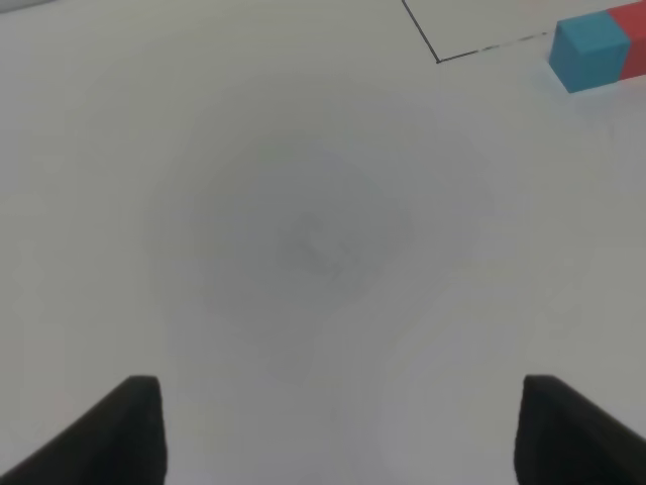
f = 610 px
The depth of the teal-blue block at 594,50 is 42 centimeters.
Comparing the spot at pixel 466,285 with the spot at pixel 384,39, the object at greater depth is the spot at pixel 384,39.
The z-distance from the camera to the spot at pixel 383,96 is 46 centimeters.
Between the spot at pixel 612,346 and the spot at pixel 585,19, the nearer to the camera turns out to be the spot at pixel 612,346.
